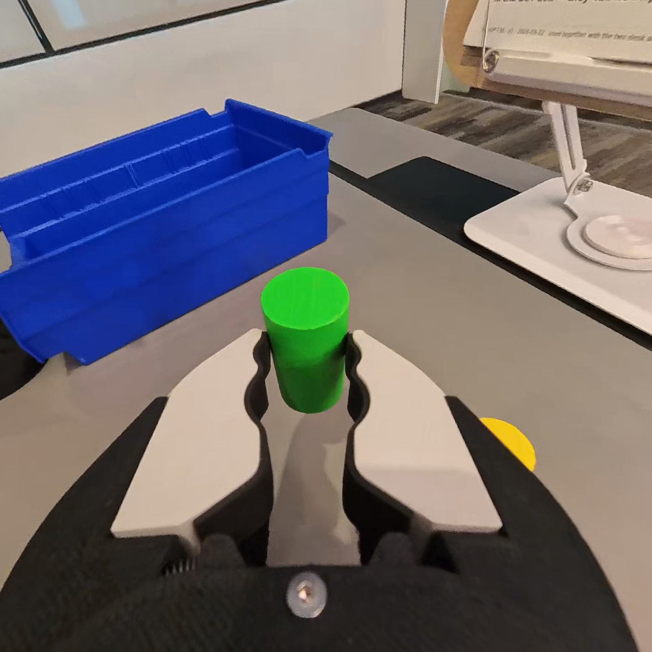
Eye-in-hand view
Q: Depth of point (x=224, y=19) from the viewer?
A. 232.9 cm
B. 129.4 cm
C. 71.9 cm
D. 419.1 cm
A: A.
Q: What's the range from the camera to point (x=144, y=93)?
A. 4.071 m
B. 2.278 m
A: B.
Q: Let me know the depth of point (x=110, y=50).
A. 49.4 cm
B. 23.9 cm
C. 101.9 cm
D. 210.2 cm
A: D.
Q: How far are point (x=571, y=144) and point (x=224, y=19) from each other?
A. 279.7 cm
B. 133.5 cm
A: A.
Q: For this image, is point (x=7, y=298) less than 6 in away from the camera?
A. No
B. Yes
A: A.
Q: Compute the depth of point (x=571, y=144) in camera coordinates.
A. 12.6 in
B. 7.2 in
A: A.
